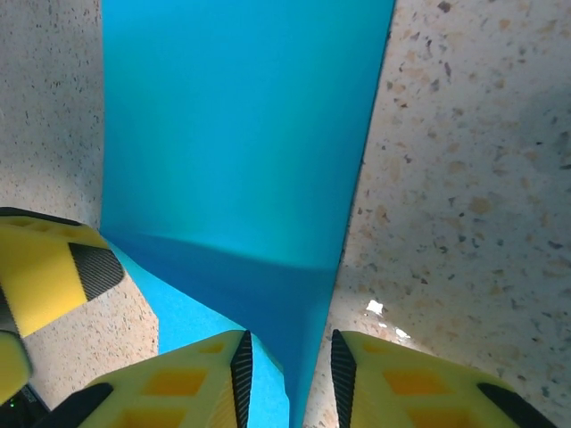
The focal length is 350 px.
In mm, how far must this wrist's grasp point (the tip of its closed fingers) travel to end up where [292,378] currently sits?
42

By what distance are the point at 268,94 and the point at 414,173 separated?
0.170ft

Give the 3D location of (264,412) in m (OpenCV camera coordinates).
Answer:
(-0.009, 0.079, 0.141)

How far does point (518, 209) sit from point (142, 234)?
15.9 cm

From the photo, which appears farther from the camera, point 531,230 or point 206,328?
point 206,328

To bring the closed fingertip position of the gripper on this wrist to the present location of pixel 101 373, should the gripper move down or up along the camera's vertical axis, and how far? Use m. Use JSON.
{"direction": "down", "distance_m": 0.079}

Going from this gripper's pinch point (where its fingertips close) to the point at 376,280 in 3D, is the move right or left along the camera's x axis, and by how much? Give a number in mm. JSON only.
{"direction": "right", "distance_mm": 24}

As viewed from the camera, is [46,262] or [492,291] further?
[46,262]

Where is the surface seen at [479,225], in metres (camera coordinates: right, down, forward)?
(0.045, 0.002, 0.081)

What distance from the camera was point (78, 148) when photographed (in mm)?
206

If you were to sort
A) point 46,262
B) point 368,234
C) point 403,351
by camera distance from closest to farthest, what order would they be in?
point 403,351, point 368,234, point 46,262

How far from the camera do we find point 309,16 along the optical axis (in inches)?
3.80

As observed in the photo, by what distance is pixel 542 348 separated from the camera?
3.07 inches

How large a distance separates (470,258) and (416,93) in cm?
4.2

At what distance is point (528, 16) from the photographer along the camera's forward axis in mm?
69

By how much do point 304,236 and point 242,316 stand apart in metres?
0.05

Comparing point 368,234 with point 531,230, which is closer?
point 531,230

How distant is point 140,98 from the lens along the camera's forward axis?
0.15m

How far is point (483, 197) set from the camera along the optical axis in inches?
3.13

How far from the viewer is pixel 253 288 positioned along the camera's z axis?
0.13m

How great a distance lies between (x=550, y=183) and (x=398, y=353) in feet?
0.15

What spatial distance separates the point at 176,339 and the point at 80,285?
0.170 feet

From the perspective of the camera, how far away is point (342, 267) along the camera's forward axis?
107 mm

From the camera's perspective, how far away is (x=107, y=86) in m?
0.17

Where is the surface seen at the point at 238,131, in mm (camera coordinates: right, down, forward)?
(-17, -30, 121)

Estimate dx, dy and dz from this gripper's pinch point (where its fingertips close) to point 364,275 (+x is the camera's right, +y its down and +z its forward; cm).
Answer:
(2.1, -1.7, 1.0)

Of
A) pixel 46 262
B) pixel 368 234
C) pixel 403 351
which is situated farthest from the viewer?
pixel 46 262
